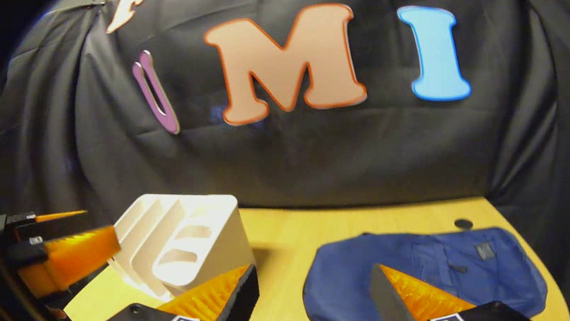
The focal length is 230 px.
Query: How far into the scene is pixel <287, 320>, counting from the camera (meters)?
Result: It's roughly 0.291 meters from the lens.
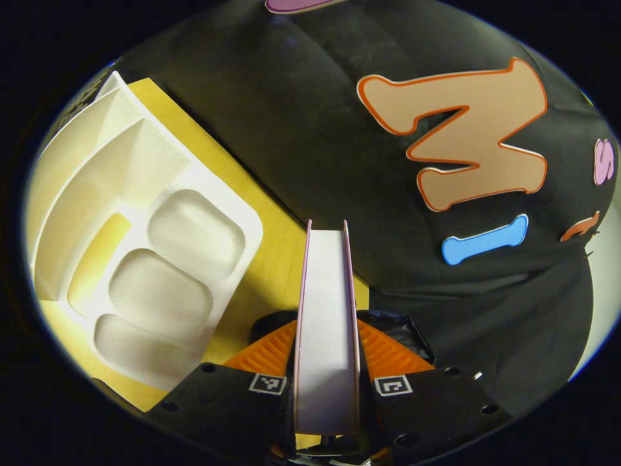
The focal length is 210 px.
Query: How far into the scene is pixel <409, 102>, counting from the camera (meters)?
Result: It's roughly 0.198 meters from the lens.
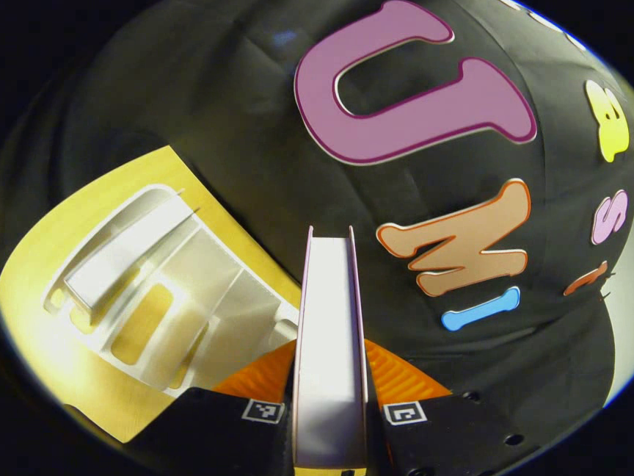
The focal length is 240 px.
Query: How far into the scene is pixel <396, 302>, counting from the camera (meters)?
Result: It's roughly 0.580 meters from the lens.
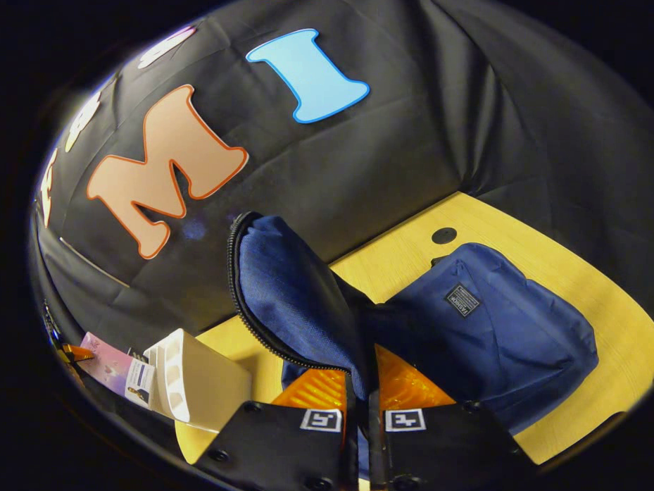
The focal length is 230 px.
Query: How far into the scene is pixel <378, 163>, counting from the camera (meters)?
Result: It's roughly 0.417 meters from the lens.
